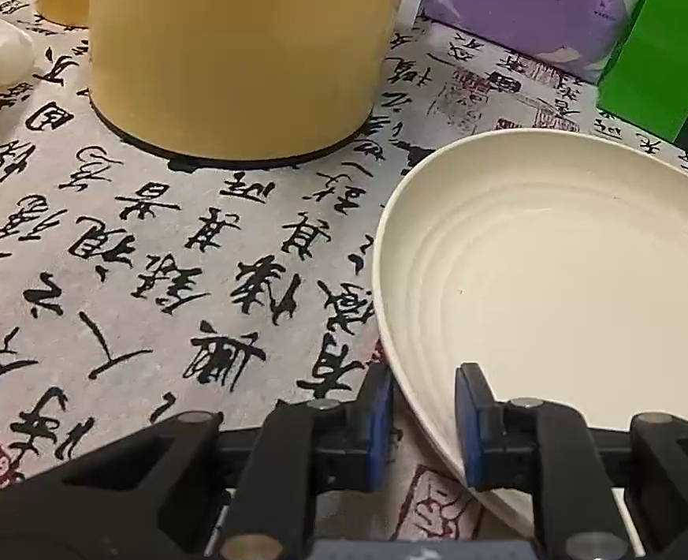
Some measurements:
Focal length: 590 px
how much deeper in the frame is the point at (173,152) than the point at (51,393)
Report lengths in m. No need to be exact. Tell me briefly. The gap is 0.08 m.
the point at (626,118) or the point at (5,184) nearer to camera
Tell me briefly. The point at (5,184) is closer.
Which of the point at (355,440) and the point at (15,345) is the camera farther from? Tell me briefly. The more distant is the point at (15,345).
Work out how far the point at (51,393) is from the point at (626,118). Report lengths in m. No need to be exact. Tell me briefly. Straight line: 0.36 m.
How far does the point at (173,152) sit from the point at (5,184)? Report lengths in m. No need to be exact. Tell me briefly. Around 0.07 m.
